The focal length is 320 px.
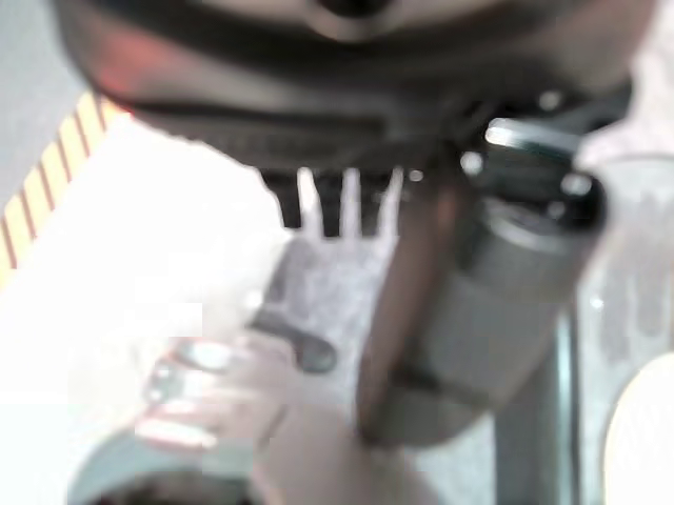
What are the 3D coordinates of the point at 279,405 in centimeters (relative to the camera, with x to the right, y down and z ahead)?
(-4.5, 8.8, 19.7)

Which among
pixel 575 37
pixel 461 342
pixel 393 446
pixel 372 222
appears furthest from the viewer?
pixel 372 222

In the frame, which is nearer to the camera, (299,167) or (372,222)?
(299,167)

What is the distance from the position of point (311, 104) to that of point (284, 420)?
0.178m

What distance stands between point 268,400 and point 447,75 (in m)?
0.205

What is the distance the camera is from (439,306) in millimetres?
69

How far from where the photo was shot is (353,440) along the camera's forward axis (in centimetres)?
16.7

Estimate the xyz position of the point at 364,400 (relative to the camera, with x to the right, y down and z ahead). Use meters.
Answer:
(0.004, 0.046, 0.107)

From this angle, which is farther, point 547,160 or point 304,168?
point 304,168

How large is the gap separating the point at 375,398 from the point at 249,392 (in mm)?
143

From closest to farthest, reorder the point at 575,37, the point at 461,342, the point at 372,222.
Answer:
the point at 575,37 → the point at 461,342 → the point at 372,222

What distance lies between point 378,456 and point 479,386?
0.144 meters

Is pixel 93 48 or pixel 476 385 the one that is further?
pixel 476 385

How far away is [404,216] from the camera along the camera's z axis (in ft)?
0.264

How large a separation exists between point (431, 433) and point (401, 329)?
0.151 ft

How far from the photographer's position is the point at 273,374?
9.34 inches

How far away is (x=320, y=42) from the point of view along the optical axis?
0.043m

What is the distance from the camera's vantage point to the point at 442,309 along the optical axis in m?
0.069

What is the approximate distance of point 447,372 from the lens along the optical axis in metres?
0.081

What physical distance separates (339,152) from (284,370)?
21.7 cm

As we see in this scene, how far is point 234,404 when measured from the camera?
0.206 metres

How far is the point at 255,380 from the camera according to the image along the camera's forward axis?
0.226 metres

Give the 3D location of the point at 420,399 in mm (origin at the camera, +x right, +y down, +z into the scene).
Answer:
(20, 39, 91)
